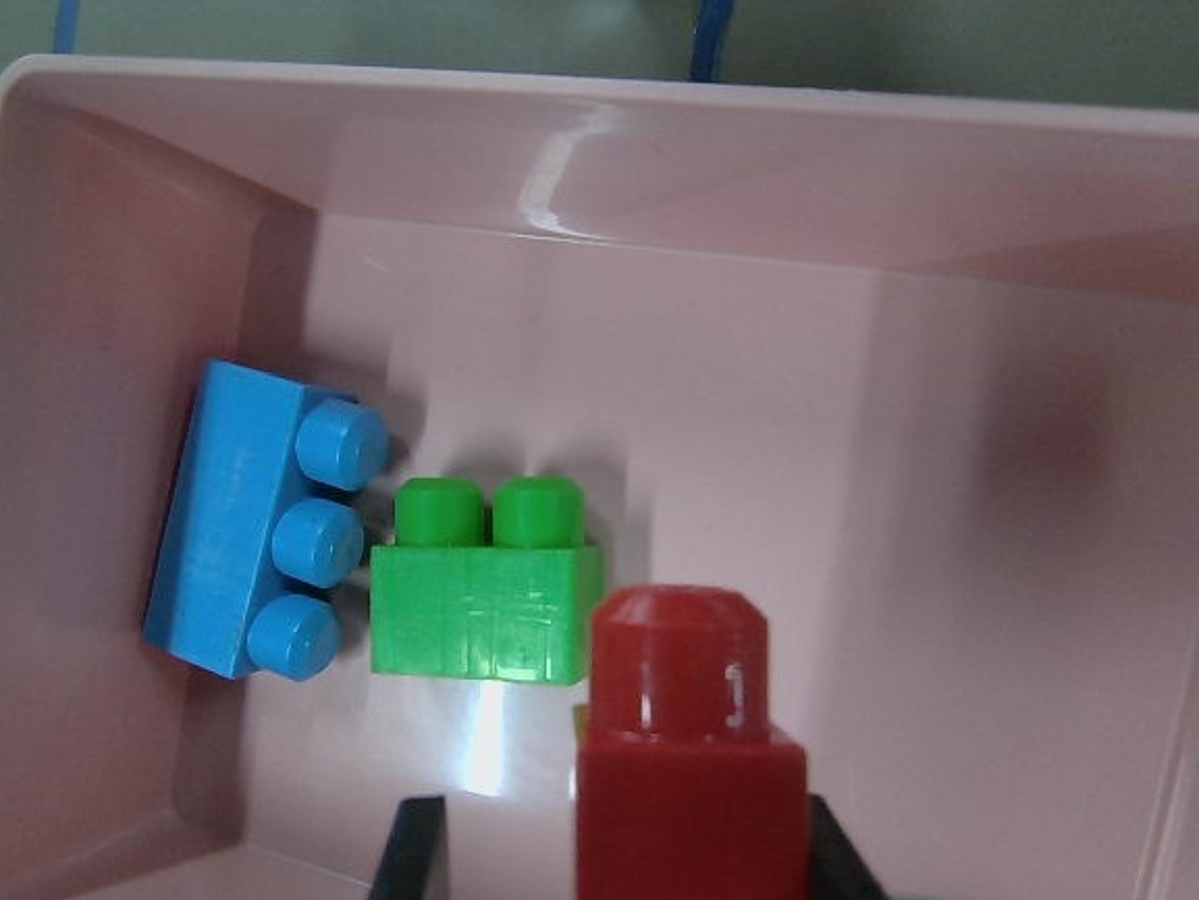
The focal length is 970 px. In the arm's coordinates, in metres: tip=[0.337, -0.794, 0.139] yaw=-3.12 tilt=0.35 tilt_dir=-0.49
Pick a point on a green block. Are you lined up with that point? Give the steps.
Green block: pixel (462, 612)
Going straight down, the gripper lands at: (609, 846)
Offset right in the picture ≈ -0.068 m
Offset up in the picture ≈ 0.032 m
Picture right, in the arm's axes = (cos(yaw), sin(yaw)) = (cos(-3.12), sin(-3.12)) = (-1.000, -0.022)
Picture up, in the arm's axes = (-sin(yaw), cos(yaw)) = (0.022, -1.000)
Move = offset right × picture right + offset up × picture up = -0.068 × (-1.000, -0.022) + 0.032 × (0.022, -1.000) = (0.069, -0.031) m
New position = tip + move = (0.337, -0.794) + (0.069, -0.031) = (0.406, -0.825) m
Length of the move = √(0.069² + (-0.031)²) = 0.076 m
Lined up (within 0.02 m)? 0.076 ≥ 0.02, so no
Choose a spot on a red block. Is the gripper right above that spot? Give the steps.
Red block: pixel (693, 819)
Going straight down, the gripper lands at: (609, 846)
Offset right in the picture ≈ 0.017 m
Offset up in the picture ≈ 0.010 m
Picture right, in the arm's axes = (cos(yaw), sin(yaw)) = (cos(-3.12), sin(-3.12)) = (-1.000, -0.022)
Picture up, in the arm's axes = (-sin(yaw), cos(yaw)) = (0.022, -1.000)
Move = offset right × picture right + offset up × picture up = 0.017 × (-1.000, -0.022) + 0.010 × (0.022, -1.000) = (-0.017, -0.010) m
New position = tip + move = (0.337, -0.794) + (-0.017, -0.010) = (0.320, -0.804) m
Length of the move = √((-0.017)² + (-0.010)²) = 0.01972 m
Lined up (within 0.02 m)? 0.01972 < 0.02, so yes
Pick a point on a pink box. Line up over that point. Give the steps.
Pink box: pixel (855, 352)
Going straight down, the gripper lands at: (609, 846)
Offset right in the picture ≈ 0.042 m
Offset up in the picture ≈ 0.104 m
Picture right, in the arm's axes = (cos(yaw), sin(yaw)) = (cos(-3.12), sin(-3.12)) = (-1.000, -0.022)
Picture up, in the arm's axes = (-sin(yaw), cos(yaw)) = (0.022, -1.000)
Move = offset right × picture right + offset up × picture up = 0.042 × (-1.000, -0.022) + 0.104 × (0.022, -1.000) = (-0.040, -0.105) m
New position = tip + move = (0.337, -0.794) + (-0.040, -0.105) = (0.297, -0.899) m
Length of the move = √((-0.040)² + (-0.105)²) = 0.112 m
Lined up before moving (within 0.02 m)? 0.112 ≥ 0.02, so no
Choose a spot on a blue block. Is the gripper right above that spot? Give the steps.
Blue block: pixel (264, 535)
Going straight down, the gripper lands at: (609, 846)
Offset right in the picture ≈ -0.134 m
Offset up in the picture ≈ 0.056 m
Picture right, in the arm's axes = (cos(yaw), sin(yaw)) = (cos(-3.12), sin(-3.12)) = (-1.000, -0.022)
Picture up, in the arm's axes = (-sin(yaw), cos(yaw)) = (0.022, -1.000)
Move = offset right × picture right + offset up × picture up = -0.134 × (-1.000, -0.022) + 0.056 × (0.022, -1.000) = (0.135, -0.053) m
New position = tip + move = (0.337, -0.794) + (0.135, -0.053) = (0.472, -0.847) m
Length of the move = √(0.135² + (-0.053)²) = 0.145 m
Lined up (within 0.02 m)? 0.145 ≥ 0.02, so no
